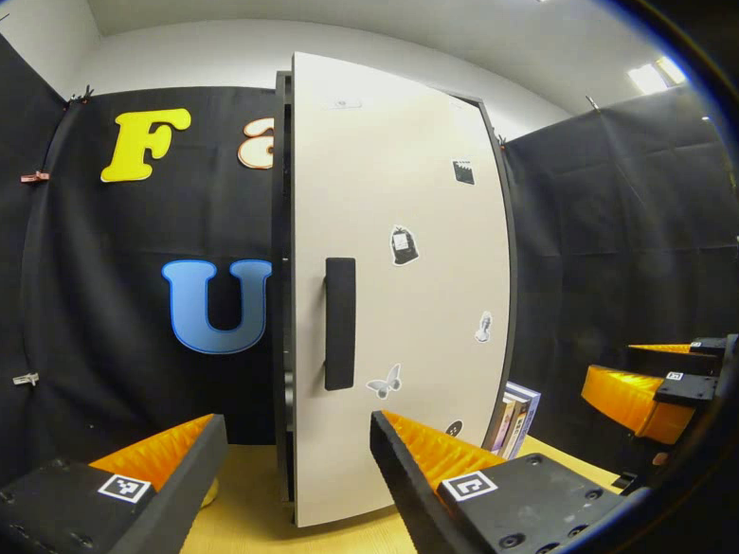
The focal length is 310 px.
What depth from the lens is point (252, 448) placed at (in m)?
0.701

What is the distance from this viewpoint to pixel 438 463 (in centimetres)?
10.3

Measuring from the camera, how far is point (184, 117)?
744 mm

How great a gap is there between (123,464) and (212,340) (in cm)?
73.9

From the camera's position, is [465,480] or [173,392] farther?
[173,392]

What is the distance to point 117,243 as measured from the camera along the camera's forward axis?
632mm

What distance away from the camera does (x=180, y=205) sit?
2.356 feet

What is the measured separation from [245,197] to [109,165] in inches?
19.70

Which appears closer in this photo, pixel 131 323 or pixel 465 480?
pixel 465 480

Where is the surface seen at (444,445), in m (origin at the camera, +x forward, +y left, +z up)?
(0.118, -0.040, -0.087)

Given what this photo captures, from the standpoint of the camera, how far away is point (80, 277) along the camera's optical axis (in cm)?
56.9

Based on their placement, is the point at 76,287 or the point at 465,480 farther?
the point at 76,287

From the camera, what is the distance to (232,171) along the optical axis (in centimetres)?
79.1

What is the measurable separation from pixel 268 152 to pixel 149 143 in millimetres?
410

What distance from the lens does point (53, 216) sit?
1.737 ft

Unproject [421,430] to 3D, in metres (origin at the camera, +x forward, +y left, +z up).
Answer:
(0.135, -0.031, -0.087)

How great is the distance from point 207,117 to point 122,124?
12.46 inches

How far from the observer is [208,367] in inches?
27.86

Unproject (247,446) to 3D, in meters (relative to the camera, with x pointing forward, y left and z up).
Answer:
(0.706, 0.321, -0.572)

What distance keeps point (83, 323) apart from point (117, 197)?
449 mm

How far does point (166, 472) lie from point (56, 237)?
99.4cm
